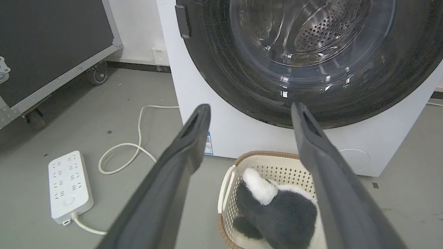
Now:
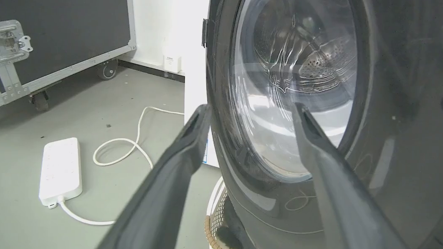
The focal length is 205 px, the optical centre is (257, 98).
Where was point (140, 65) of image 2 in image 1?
[130, 63]
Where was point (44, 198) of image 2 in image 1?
[57, 217]
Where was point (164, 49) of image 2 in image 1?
[151, 43]
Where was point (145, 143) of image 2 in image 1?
[148, 144]
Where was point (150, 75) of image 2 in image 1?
[143, 72]
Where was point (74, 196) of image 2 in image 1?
[86, 210]
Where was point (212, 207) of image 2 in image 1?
[223, 204]
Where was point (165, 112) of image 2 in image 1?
[165, 108]
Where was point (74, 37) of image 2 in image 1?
[53, 47]
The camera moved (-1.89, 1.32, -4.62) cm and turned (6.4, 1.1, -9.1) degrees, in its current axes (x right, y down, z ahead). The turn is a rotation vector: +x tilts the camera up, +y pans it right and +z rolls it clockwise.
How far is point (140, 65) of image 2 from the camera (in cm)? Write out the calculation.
Match in image 1: (130, 63)
Lens distortion: small
With the camera's turn undone = (130, 63) rotated by (-6.4, -1.1, 9.1) degrees = (132, 66)
Parallax in x = 132 - 140 = -8 px, too small to triangulate
Depth by eye: about 125.4 cm
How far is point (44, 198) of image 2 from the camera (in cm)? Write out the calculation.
Match in image 1: (57, 217)
Lens distortion: too large to triangulate
Depth by eye: about 50.5 cm
